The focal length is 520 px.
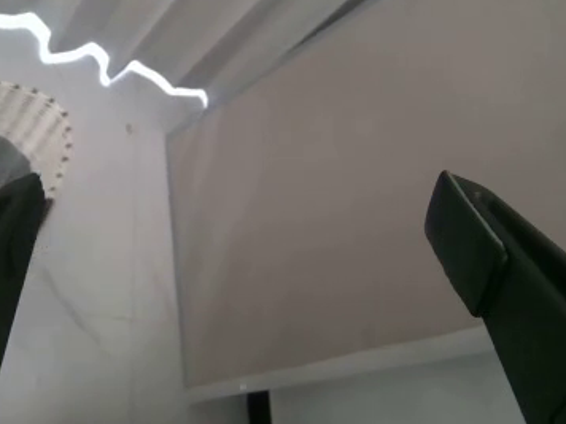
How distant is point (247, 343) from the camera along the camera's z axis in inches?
49.36

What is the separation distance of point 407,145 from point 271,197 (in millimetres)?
366

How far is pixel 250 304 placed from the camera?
127.6cm

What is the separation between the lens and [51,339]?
114.7 cm

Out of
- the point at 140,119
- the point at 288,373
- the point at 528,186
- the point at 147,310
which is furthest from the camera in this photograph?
the point at 140,119

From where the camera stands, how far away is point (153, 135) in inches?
63.32

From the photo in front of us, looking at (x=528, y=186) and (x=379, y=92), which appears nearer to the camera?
(x=528, y=186)

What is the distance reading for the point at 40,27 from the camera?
1.374 metres

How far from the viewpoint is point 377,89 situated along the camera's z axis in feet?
3.933

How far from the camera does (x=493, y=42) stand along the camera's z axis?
1.054m

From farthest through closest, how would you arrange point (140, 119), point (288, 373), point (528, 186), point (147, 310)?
point (140, 119) → point (147, 310) → point (288, 373) → point (528, 186)

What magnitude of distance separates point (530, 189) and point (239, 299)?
27.06 inches

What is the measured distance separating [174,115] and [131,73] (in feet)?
0.657

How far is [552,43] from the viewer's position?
98.5 centimetres

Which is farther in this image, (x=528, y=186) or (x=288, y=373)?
(x=288, y=373)

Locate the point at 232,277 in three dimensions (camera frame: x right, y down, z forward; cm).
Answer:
(-13.5, 17.0, 133.5)

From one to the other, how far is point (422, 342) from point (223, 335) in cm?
52.1

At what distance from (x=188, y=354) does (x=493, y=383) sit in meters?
0.731

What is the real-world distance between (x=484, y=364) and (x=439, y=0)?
0.756 metres

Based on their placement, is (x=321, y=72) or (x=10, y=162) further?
(x=321, y=72)

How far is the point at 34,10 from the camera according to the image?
132.2 cm

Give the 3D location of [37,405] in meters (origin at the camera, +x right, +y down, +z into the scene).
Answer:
(-0.548, 0.436, 1.075)

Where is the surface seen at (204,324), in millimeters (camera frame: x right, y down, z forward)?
(-214, 302, 1359)
